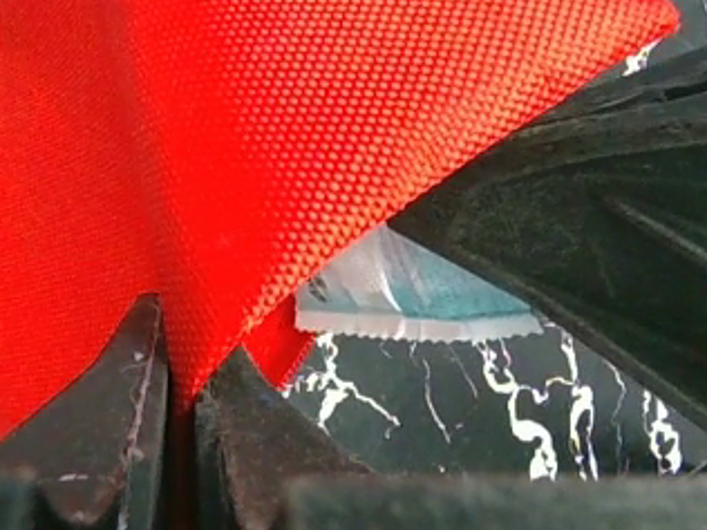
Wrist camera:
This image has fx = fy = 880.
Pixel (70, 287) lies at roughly 15.1 cm from the camera.
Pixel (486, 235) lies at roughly 15.4 cm from the camera.
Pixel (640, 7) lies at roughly 11.9 cm from the camera.
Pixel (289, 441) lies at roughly 8.6 cm from the camera.
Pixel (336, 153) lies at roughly 11.0 cm from the camera.
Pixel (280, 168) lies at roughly 10.9 cm from the camera.
